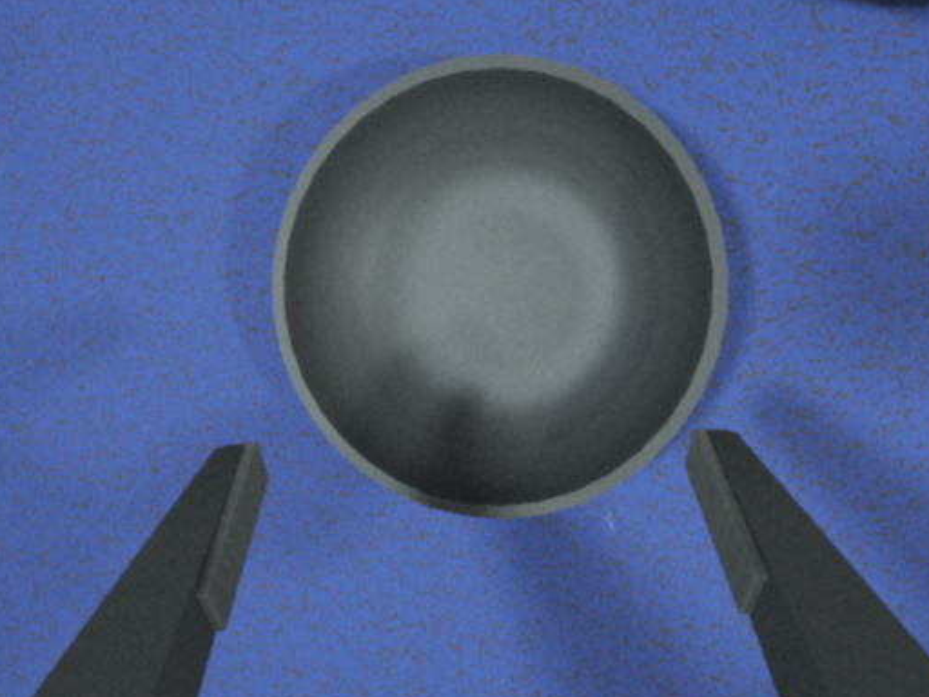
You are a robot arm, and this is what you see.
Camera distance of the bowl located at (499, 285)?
16.8 cm
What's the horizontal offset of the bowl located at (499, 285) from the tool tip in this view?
0.8 cm to the right
